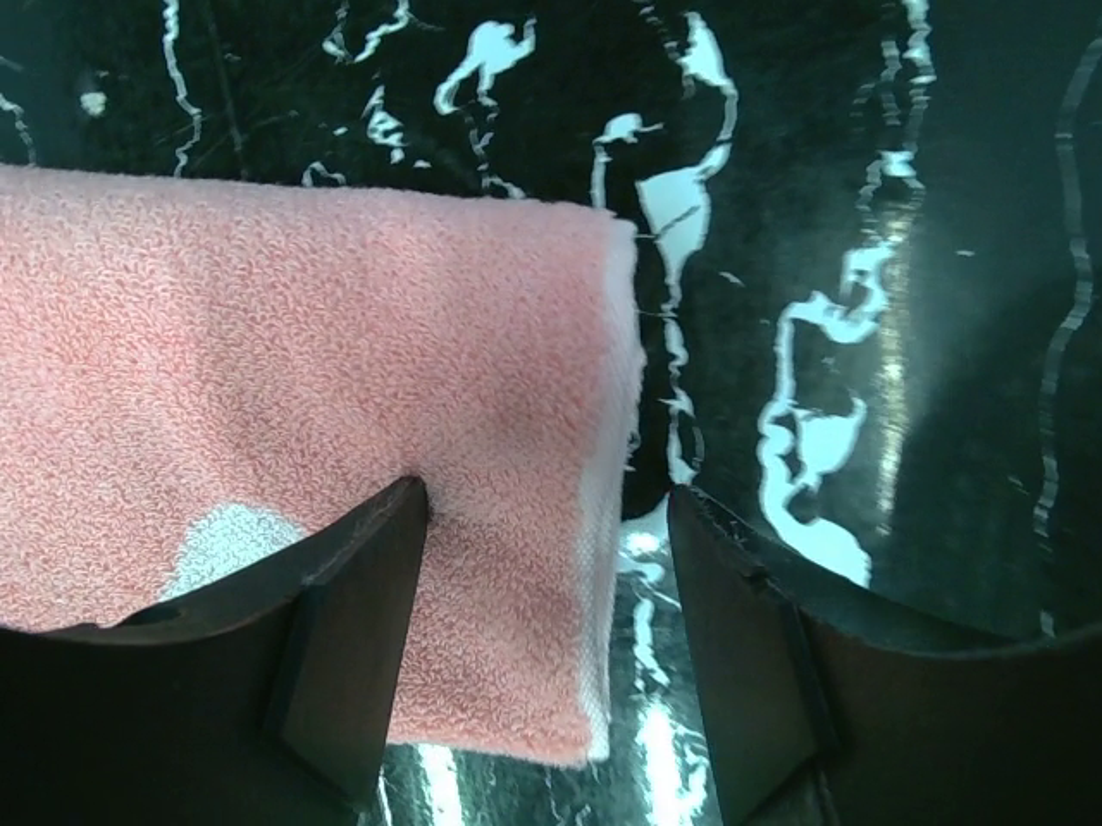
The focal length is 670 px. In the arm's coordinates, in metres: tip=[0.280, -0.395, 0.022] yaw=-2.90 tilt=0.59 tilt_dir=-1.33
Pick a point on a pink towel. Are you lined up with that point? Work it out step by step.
Pink towel: at (231, 357)
Going straight down, the gripper lands at: (544, 506)
Error right in the picture: about -0.064 m
Error up in the picture: about 0.033 m
Picture right, in the arm's axes = (cos(yaw), sin(yaw)) = (cos(-2.90), sin(-2.90)) = (-0.971, -0.239)
Picture up, in the arm's axes = (-sin(yaw), cos(yaw)) = (0.239, -0.971)
Move = error right * picture right + error up * picture up = -0.064 * (-0.971, -0.239) + 0.033 * (0.239, -0.971) = (0.070, -0.017) m
Goal = tip + move = (0.280, -0.395) + (0.070, -0.017) = (0.350, -0.412) m
Distance to move = sqrt(0.070^2 + (-0.017)^2) = 0.072 m
Lined up (within 0.02 m)? 0.072 >= 0.02, so no
